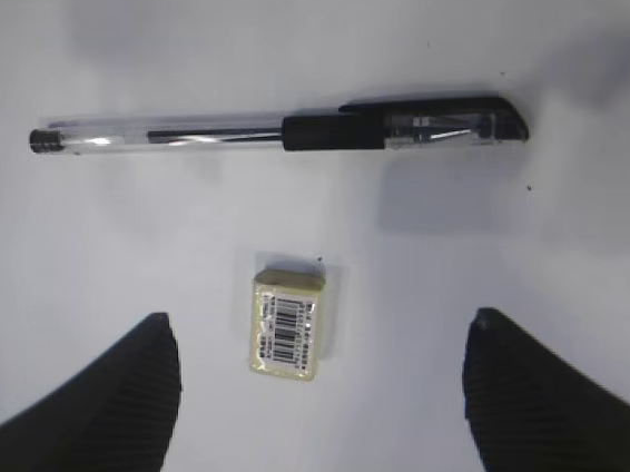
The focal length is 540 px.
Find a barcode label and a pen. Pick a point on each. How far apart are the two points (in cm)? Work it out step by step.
Barcode label: pixel (289, 315), depth ≈ 17.1 cm
Pen: pixel (468, 120), depth ≈ 15.1 cm
Offset across the image ≈ 7.6 cm
Depth offset = 17.1 − 15.1 = 2.0 cm
Distance = √(offset across the image² + depth offset²) = √(7.6² + 2.0²) = 7.9 cm
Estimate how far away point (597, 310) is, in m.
0.165
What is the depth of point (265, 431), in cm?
20.0
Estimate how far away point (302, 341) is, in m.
0.173
